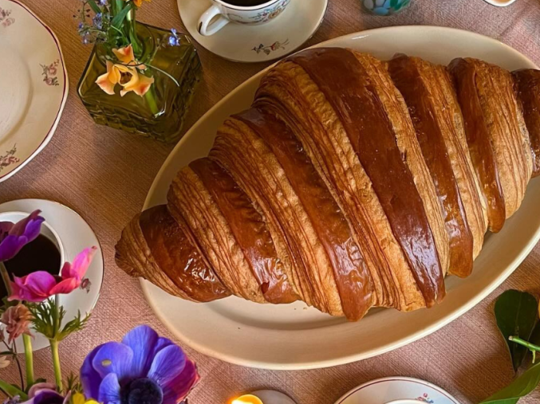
what is distance of the white oval serving platter to the camera
A rough figure will do.
0.60 m
what is distance between the giant croissant at <356, 182> and the white oval serving platter at <381, 326>
A rough figure will do.
0.15 m
How far does the camera sit from the giant croissant? A rough figure will do.
0.51 m
From where this photo was taken, how far away is the green glass vase? A rough figure will do.
0.57 m
How much further away from here is the spot at <389, 37> than the spot at <214, 218>? A rough figure will do.
0.11 m
distance the spot at <389, 37> and the green glass vase at <162, 92>
A rough figure will do.
0.20 m
